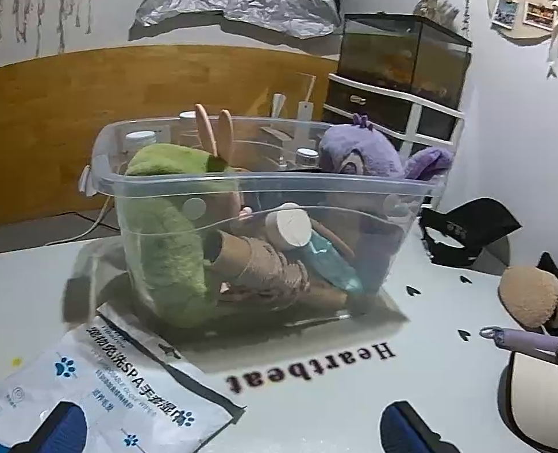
(1) Along the viewing direction, how far away is point (312,7)? Give it in m. Tell me briefly.
Solution: The picture puts point (312,7) at a depth of 1.042 meters.
(2) Work out how far point (364,23) is from the camera's viewpoint. Give it in m. Tell me briefly.
Solution: Point (364,23) lies at roughly 0.810 meters from the camera.
(3) Which of point (505,117) and the bin located at (348,187) is at the greater distance from the camera? Answer in a sentence.
Solution: Of point (505,117) and the bin located at (348,187), the more distant from the viewpoint is point (505,117).
(4) Distance of point (239,34) from the lens? Give it in m. Tell me briefly.
Solution: The camera's distance to point (239,34) comes out to 1.027 meters.
(5) Give an estimate of the distance between the bin located at (348,187) and point (505,117). Give it in m. Answer in a sentence.
Solution: distance from the bin located at (348,187) to point (505,117) is roughly 0.651 meters
